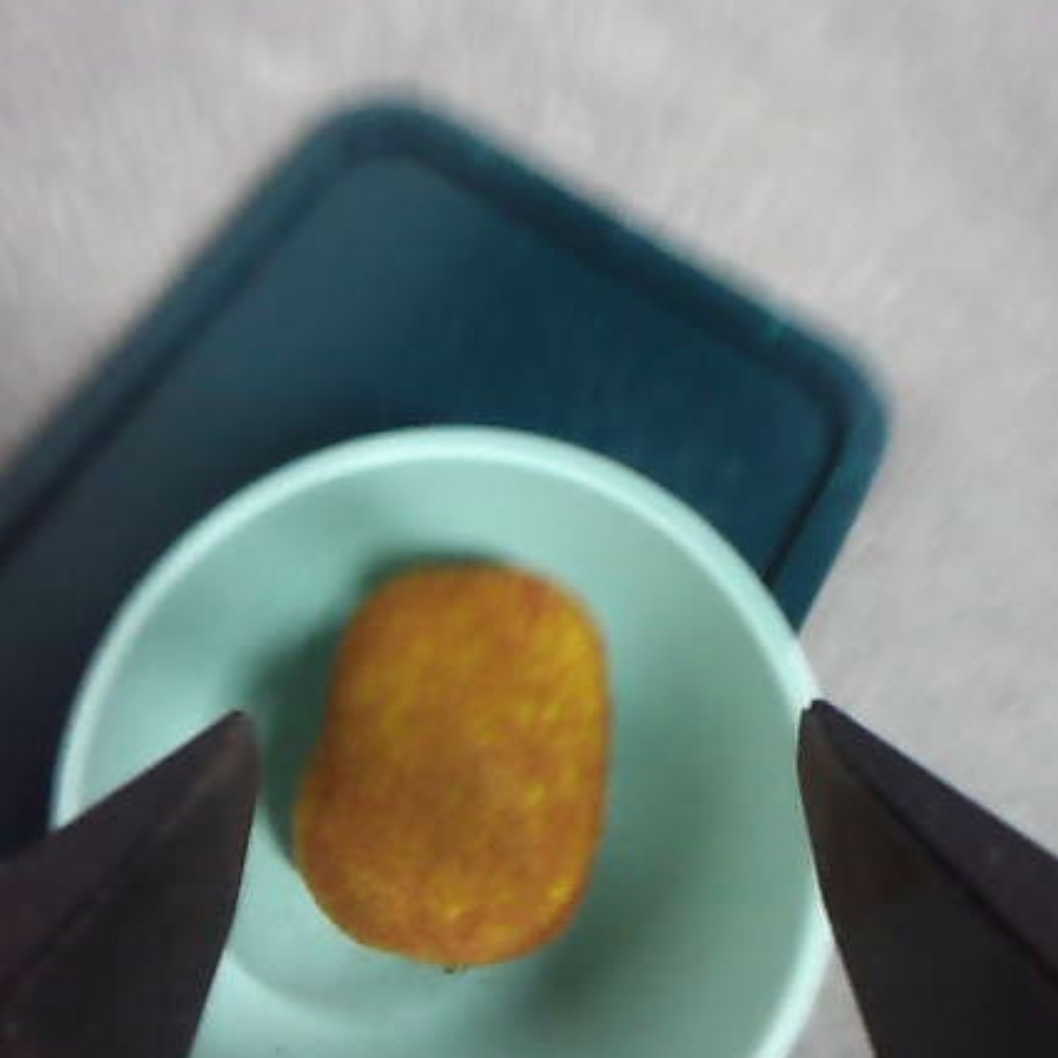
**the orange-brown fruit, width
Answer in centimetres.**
Around 5.2 cm, I'd say.

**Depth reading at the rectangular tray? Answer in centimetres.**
Maybe 27.9 cm.

